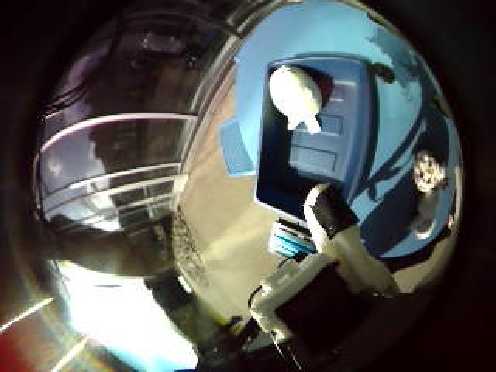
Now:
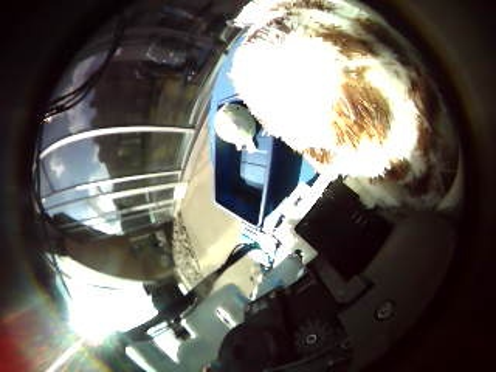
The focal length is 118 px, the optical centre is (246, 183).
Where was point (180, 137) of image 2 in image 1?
[180, 125]
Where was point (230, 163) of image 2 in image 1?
[278, 147]
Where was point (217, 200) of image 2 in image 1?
[259, 196]
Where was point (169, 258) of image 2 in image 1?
[169, 251]
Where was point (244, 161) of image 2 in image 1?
[297, 145]
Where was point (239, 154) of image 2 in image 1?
[290, 135]
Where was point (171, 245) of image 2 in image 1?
[170, 239]
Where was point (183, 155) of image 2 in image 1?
[184, 145]
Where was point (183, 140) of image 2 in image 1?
[184, 128]
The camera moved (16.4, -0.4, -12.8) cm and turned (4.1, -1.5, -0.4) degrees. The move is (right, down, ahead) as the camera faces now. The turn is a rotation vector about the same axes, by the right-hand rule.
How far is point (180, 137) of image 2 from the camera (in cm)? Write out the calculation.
Match in image 1: (180, 125)
Lens distortion: too large to triangulate
Depth by eye ~ 179.0 cm
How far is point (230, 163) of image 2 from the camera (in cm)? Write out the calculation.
Match in image 1: (278, 147)
Lens distortion: small
Without the rotation = (278, 147) rotated by (-4.1, 1.5, 0.4) degrees = (281, 156)
Shift in x = 281 - 230 = 51 px
Pixels from centre = 281 - 246 = 35 px
Depth = (focal length * move right - pixels from centre * move ahead) / shift = (118 * 16.4 - 35 * (-12.8)) / 51 = (1935.2 - (-448)) / 51 = 2383.2 / 51 = 46.7 cm
